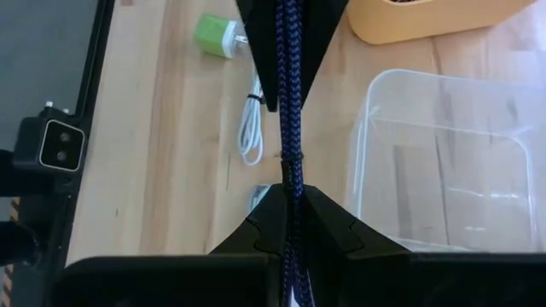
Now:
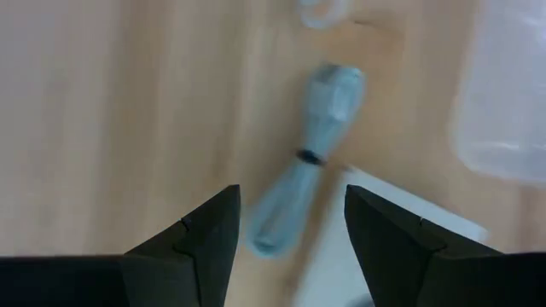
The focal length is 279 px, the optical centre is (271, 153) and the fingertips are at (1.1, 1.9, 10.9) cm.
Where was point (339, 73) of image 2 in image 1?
[262, 192]
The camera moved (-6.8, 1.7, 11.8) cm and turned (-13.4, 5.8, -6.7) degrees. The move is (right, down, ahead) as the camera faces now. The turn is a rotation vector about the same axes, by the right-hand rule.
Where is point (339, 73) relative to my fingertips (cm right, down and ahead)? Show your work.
Same point in image 1: (262, 192)
Lens distortion: small
With the camera's turn undone = (262, 192) rotated by (13.4, -5.8, 6.7) degrees = (233, 124)
Shift in x = 233 - 339 = -106 px
Pixels from centre = 233 - 271 = -38 px
Depth = (focal length × move right - pixels from centre × move ahead) / shift = (279 × (-6.8) - (-38) × 11.8) / (-106) = (-1897.2 - (-448.4)) / (-106) = -1448.8 / (-106) = 13.7 cm
Right of the camera = (x - centre x) × depth / focal length = (339 - 271) × 13.7 / 279 = 3.3 cm
Down from the camera = (y - centre y) × depth / focal length = (73 - 153) × 13.7 / 279 = -3.9 cm
Offset = (right, down, depth) - fingertips = (3.3, -3.9, 13.7) - (1.1, 1.9, 10.9) = (2.2, -5.8, 2.8) cm
Between the fingers? no
